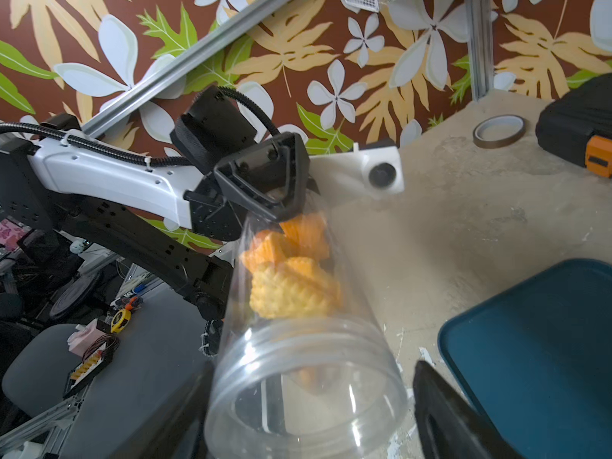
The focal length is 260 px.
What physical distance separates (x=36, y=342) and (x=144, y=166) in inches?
48.55

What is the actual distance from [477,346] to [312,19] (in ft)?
2.08

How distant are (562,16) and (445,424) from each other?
0.70 meters

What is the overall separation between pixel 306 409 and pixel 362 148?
0.594 feet

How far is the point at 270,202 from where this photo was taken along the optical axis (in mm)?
143

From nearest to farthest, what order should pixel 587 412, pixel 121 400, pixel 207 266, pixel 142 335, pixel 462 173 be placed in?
pixel 587 412, pixel 207 266, pixel 462 173, pixel 121 400, pixel 142 335

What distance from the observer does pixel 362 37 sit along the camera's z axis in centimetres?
58.4

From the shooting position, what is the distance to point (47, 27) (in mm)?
480

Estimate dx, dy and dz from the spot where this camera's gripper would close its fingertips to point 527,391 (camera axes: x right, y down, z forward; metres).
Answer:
(0.234, 0.112, 0.174)

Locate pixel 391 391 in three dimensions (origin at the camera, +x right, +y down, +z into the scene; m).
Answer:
(0.026, 0.046, 0.077)

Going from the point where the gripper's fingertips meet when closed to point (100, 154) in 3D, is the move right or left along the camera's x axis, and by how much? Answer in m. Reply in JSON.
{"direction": "left", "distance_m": 0.234}

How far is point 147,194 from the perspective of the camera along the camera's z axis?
0.991ft

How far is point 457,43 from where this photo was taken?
0.63 m

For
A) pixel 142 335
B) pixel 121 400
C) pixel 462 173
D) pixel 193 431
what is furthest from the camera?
pixel 142 335

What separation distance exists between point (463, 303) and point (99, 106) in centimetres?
76.8

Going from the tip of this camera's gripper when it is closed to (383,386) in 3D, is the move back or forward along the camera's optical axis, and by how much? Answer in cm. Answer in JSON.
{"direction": "back", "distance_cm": 1.9}

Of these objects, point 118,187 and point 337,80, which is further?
point 337,80

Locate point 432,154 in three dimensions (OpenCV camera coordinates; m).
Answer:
(0.301, -0.166, 0.603)

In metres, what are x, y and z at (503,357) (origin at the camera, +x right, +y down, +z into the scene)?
(0.234, 0.141, 0.297)

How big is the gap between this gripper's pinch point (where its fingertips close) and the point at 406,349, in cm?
31.8

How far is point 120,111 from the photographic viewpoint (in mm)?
552

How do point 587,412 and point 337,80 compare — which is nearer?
point 587,412

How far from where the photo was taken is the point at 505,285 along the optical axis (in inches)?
13.71

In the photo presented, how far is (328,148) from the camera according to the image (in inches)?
28.04

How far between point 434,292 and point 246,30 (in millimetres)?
570

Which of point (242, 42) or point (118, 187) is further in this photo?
point (242, 42)

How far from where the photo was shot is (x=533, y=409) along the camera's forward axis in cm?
25.8
